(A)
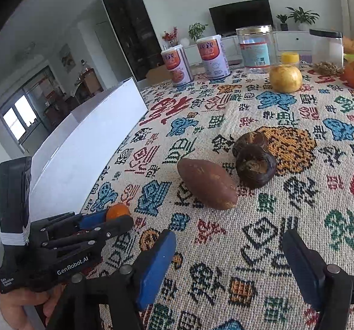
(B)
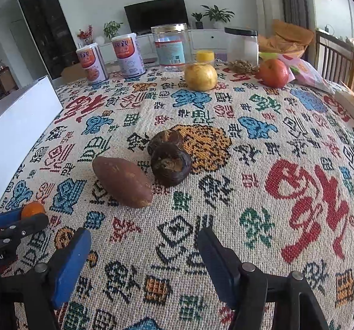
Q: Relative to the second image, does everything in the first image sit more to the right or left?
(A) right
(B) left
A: A
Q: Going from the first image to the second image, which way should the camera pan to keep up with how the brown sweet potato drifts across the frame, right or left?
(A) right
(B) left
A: B
